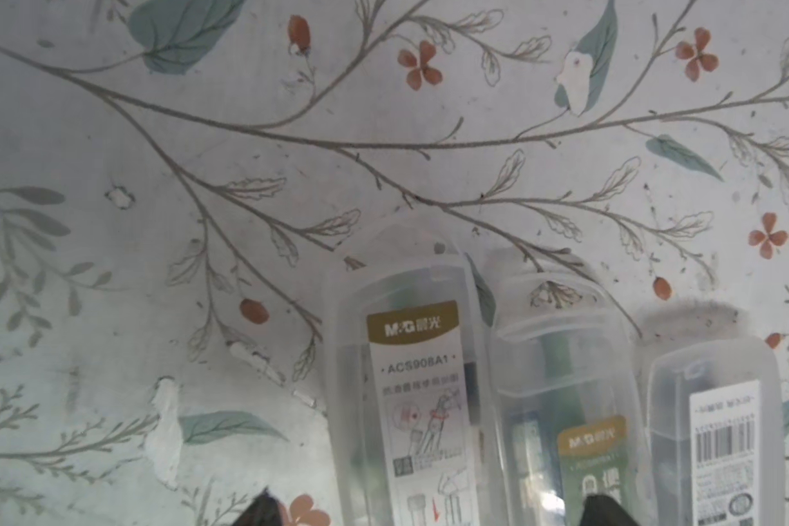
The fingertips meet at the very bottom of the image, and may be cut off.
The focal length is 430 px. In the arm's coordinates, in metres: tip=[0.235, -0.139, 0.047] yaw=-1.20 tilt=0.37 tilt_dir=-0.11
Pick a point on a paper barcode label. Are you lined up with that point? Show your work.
Paper barcode label: pixel (720, 442)
Going straight down, the gripper lands at: (429, 456)
Offset right in the image ≈ 0.092 m
Offset up in the image ≈ -0.006 m, after correcting for the viewing angle (in raw pixels, the point is above the landing spot)
Image right, in the arm's axes = (cos(yaw), sin(yaw)) = (cos(-1.20), sin(-1.20)) = (0.362, -0.932)
Image up, in the arm's axes = (-sin(yaw), cos(yaw)) = (0.932, 0.362)
Move = offset right × image right + offset up × image up = 0.092 × (0.362, -0.932) + (-0.006) × (0.932, 0.362) = (0.028, -0.088) m
New position = tip + move = (0.235, -0.139) + (0.028, -0.088) = (0.263, -0.227) m
Distance to move = √(0.028² + (-0.088)²) = 0.092 m
Lined up (within 0.02 m)? 0.092 ≥ 0.02, so no
